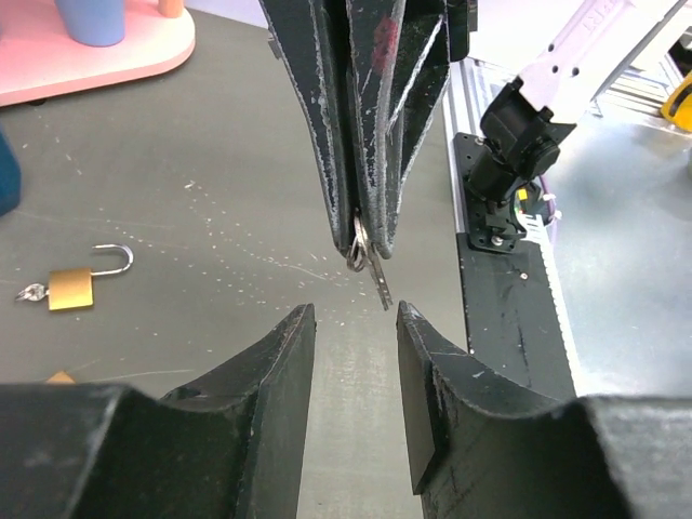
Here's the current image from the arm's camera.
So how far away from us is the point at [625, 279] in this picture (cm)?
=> 54.3
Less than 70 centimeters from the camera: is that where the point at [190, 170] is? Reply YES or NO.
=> YES
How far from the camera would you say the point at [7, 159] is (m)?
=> 0.351
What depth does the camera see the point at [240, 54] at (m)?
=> 0.585
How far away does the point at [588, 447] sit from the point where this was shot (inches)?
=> 1.2
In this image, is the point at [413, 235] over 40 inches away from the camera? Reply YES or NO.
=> NO
